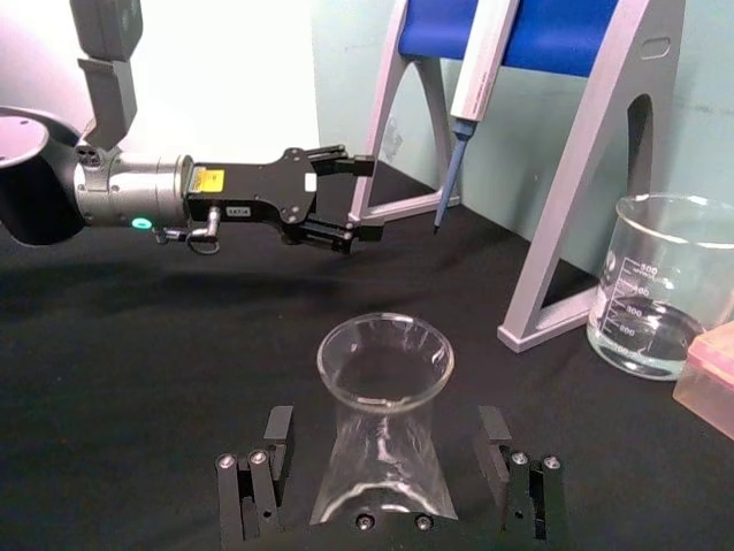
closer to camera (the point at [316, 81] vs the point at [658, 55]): the point at [658, 55]
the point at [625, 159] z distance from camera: 41.8 centimeters
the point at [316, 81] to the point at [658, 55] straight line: 82.2 centimeters
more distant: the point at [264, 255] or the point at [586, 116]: the point at [264, 255]
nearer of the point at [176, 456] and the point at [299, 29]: the point at [176, 456]
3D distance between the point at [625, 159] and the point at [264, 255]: 38.3 centimeters
